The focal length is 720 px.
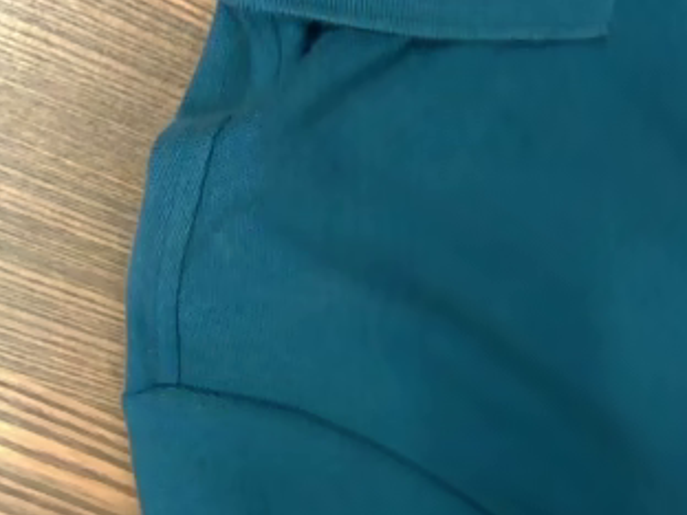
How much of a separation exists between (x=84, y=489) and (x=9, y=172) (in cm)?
10.1

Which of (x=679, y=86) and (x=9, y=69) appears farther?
(x=679, y=86)

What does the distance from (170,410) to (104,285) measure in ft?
0.143

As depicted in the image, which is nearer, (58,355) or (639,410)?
(58,355)

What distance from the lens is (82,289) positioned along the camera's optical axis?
21.2 cm

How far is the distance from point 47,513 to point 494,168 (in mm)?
179

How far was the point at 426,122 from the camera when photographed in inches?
8.73

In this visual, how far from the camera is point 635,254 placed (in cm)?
24.0

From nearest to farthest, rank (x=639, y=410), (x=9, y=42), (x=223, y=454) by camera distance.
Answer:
(x=9, y=42) < (x=223, y=454) < (x=639, y=410)

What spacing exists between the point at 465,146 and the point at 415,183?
0.76 inches

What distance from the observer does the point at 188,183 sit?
8.07 inches

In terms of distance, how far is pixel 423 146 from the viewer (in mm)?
222

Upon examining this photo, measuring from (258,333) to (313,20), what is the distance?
0.303 feet

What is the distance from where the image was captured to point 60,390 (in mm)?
215

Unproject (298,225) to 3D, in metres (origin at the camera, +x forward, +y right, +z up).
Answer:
(0.216, -0.014, 0.009)

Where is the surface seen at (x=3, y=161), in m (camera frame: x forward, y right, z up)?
(0.204, -0.099, 0.028)

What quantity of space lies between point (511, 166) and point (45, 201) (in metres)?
0.142

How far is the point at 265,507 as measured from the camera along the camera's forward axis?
0.225 metres

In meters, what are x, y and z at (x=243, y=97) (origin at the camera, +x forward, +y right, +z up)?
(0.209, -0.029, 0.046)

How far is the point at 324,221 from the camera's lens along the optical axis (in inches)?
8.57

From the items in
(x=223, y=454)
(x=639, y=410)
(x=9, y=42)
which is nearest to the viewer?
(x=9, y=42)

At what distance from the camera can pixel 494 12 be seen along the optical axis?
21.8 centimetres
